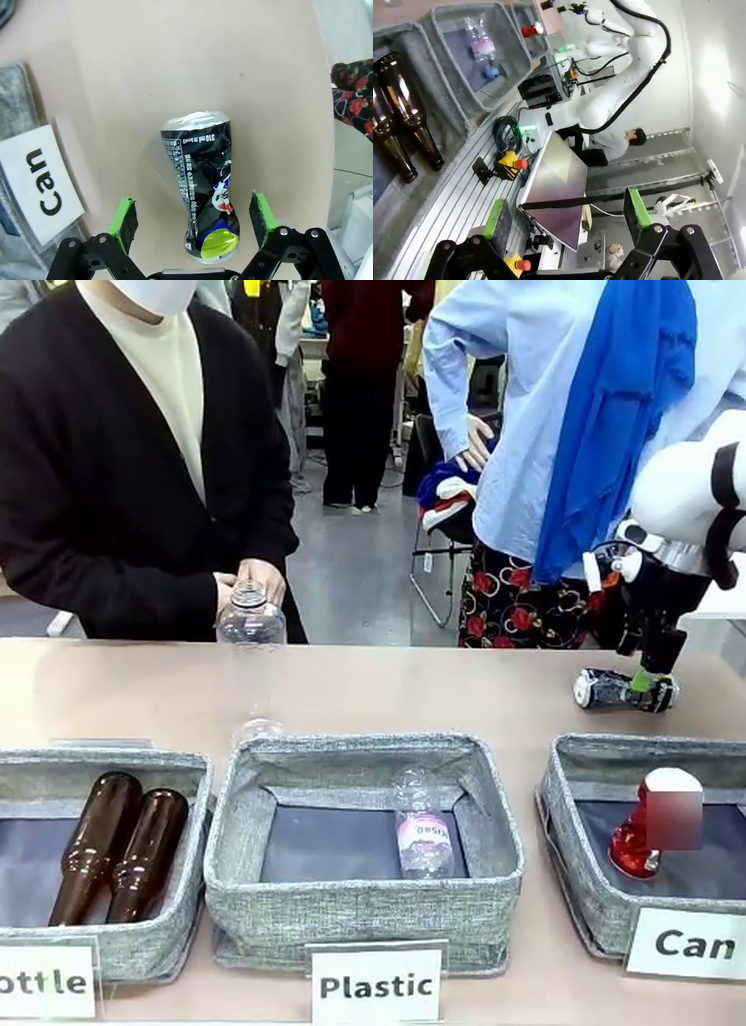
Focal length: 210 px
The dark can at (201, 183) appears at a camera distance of 15.4 cm.
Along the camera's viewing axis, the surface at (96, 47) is 17.9 cm out.
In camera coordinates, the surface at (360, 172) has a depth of 107.1 cm.
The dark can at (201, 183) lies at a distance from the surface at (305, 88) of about 13.6 cm.
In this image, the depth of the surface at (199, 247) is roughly 16.6 cm.
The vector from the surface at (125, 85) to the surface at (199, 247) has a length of 16.0 cm.
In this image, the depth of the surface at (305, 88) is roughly 17.8 cm.
